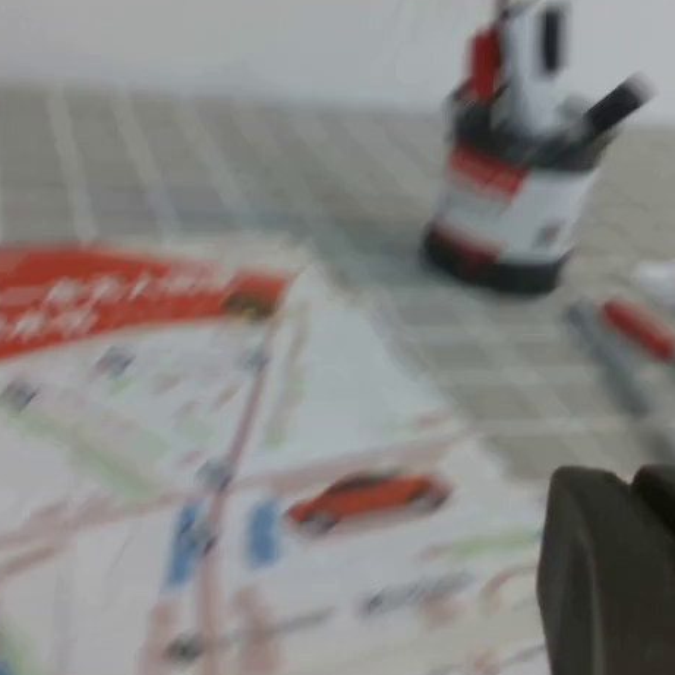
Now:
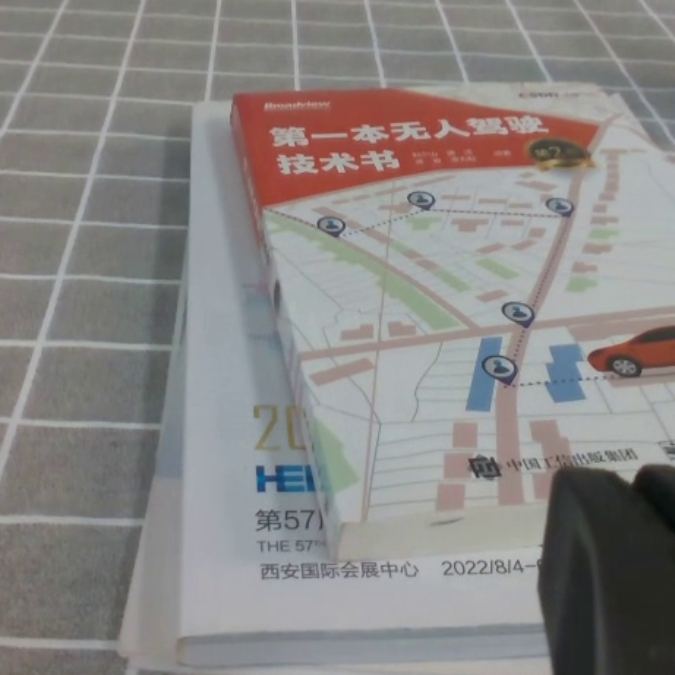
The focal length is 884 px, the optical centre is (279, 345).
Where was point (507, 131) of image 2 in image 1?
[203, 285]
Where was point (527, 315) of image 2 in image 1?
[224, 476]
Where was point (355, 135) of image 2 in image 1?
[47, 294]
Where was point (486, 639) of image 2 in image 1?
out of view
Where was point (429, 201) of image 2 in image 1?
[124, 361]
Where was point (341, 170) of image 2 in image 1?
[32, 333]
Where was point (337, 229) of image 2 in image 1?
[26, 397]
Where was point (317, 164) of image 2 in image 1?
[5, 327]
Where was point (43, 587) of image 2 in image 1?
out of view
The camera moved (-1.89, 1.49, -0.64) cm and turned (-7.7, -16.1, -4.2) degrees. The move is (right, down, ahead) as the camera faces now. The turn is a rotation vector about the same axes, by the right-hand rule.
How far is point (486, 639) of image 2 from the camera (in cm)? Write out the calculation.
Same point in image 1: out of view, so can't triangulate
Estimated depth ≈ 22.4 cm
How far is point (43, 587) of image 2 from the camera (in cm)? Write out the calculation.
Same point in image 1: out of view, so can't triangulate
Estimated depth ≈ 24.6 cm
